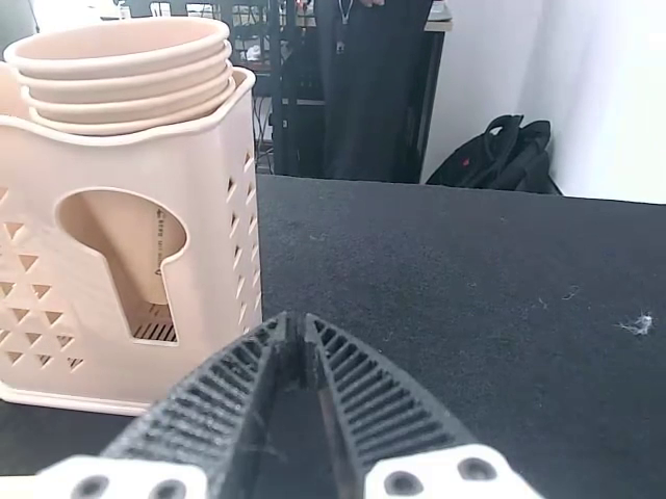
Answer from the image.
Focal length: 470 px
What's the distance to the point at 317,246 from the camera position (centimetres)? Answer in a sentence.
Measured from the camera, the point at 317,246 is 37.1 centimetres away.
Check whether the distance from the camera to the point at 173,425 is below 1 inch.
No
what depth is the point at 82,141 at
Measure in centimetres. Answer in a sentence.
The point at 82,141 has a depth from the camera of 15.5 centimetres.
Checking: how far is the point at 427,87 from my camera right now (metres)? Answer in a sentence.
The point at 427,87 lies at roughly 1.657 metres from the camera.
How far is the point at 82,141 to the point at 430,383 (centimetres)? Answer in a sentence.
The Euclidean distance from the point at 82,141 to the point at 430,383 measures 20.2 centimetres.
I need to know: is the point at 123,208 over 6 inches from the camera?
Yes
